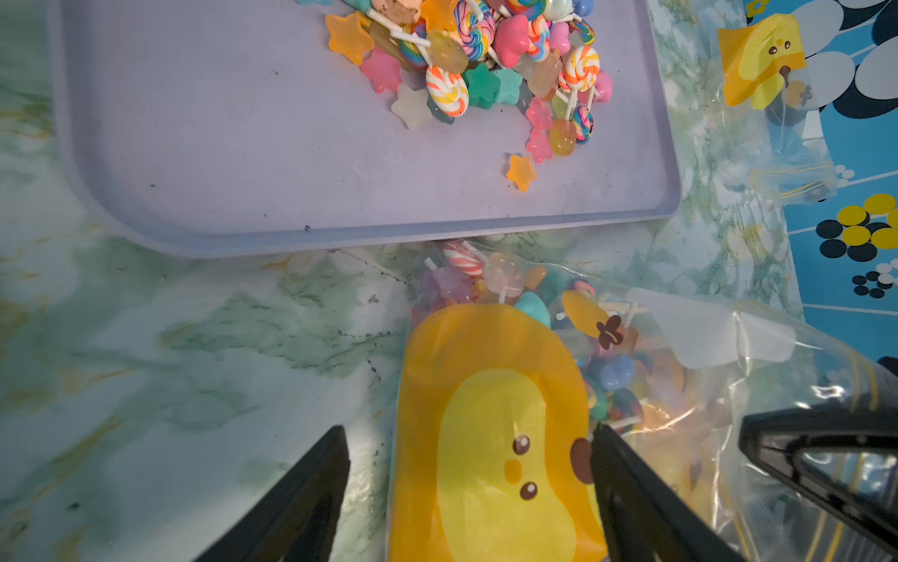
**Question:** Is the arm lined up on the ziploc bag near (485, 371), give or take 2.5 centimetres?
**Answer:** Yes.

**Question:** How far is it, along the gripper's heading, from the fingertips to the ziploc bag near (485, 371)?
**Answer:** 36 millimetres.

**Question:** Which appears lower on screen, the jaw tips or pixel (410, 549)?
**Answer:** Pixel (410, 549).

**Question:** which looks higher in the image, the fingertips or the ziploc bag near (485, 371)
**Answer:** The ziploc bag near (485, 371).

